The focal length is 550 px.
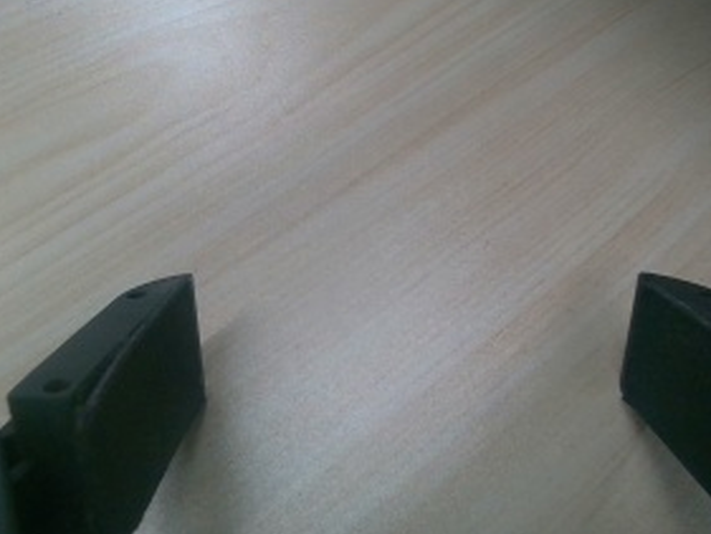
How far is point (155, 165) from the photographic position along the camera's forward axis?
0.137 metres

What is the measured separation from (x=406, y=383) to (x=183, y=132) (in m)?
0.085

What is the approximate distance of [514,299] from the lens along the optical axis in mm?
123

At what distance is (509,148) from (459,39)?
0.040 metres

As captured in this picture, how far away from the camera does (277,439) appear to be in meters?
0.108

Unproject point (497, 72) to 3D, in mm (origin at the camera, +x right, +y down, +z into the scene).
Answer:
(40, -55, 154)

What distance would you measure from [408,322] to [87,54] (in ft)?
0.389

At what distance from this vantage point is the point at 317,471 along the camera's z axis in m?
0.105

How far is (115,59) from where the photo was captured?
0.505 feet

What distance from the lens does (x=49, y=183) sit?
0.134 meters

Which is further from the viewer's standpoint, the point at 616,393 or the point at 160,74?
the point at 160,74

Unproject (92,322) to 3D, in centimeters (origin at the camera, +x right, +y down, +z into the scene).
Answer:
(-3.6, 0.8, 7.5)

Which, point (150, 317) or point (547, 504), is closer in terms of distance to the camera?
point (150, 317)

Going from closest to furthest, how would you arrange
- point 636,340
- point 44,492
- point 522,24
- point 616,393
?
point 44,492 → point 636,340 → point 616,393 → point 522,24

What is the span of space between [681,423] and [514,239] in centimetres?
5.6

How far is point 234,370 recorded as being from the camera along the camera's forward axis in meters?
0.114

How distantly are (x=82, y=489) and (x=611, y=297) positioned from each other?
0.110 meters

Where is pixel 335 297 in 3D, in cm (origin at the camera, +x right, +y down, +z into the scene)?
(-0.4, 0.7, 12.2)

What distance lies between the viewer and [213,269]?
12.4cm

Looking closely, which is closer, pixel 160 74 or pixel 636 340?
pixel 636 340

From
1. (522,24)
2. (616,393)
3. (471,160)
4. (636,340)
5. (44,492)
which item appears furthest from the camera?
(522,24)

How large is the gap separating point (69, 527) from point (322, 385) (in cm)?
5.7

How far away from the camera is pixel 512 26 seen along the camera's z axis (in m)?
0.163
